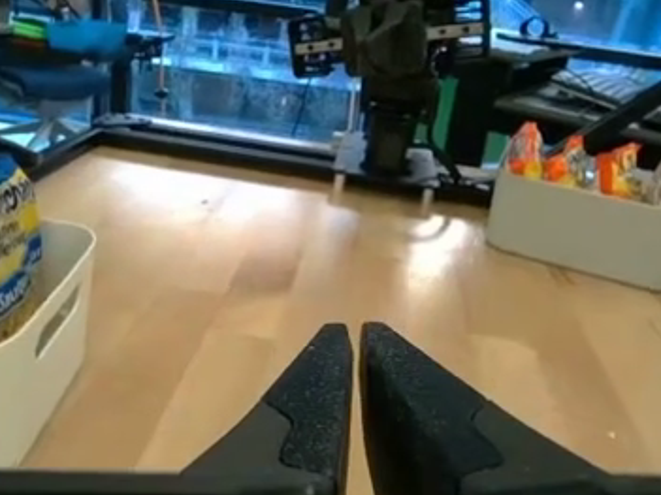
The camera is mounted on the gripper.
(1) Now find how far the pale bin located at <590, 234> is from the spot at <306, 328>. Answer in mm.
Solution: Close to 314 mm.
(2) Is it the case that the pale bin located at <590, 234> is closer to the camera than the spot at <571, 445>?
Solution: No.
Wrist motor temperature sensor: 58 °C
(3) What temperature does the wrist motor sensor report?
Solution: The wrist motor sensor reports a temperature of 58 °C.
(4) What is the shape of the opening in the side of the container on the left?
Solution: The opening is an elongated slot with rounded ends.
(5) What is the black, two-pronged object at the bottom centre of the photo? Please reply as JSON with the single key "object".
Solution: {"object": "gripper"}
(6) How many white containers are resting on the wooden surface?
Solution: There are two white containers on the wooden surface.
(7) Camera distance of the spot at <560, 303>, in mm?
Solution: The camera is 539 mm from the spot at <560, 303>.
